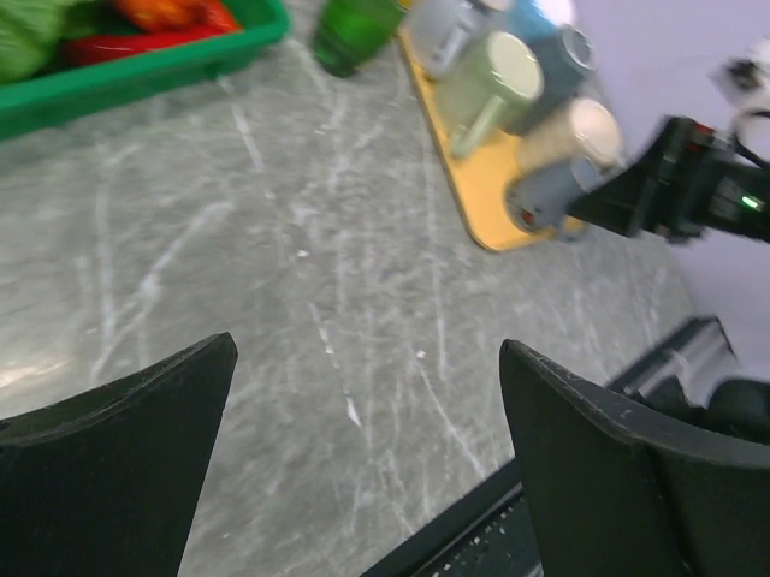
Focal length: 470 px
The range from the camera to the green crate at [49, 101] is 27.3 cm.
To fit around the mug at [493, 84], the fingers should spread 11.1 cm.
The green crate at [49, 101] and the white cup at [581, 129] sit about 47.8 cm from each other.
